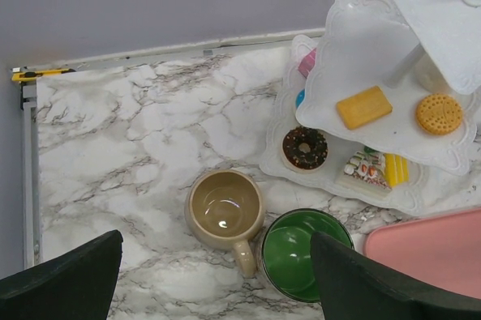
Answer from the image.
Sliding the yellow biscuit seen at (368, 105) straight sideways out of the frame, which way is the shorter trip, left or right?
Right

After a pan to centre the yellow biscuit that goes twice as far as needed, on which side of centre does the yellow biscuit end up, left or right?
Left

Turn the image upside down: which of the green-inside mug seen at (284, 247) or the yellow biscuit would now appear lower?
The yellow biscuit

If a strip of tape covers one side edge of the picture far enough to hide the orange cookie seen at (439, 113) but not the green-inside mug seen at (284, 247), which edge is it on: right or left?
Right

If the arm swaps the places of the green-inside mug seen at (284, 247) and the orange cookie, which way does the green-inside mug seen at (284, 247) travel in the image, left or right?
Right

Using top-left origin pixel coordinates, which of the yellow biscuit or the green-inside mug seen at (284, 247) has the maximum vertical coordinate?
The green-inside mug

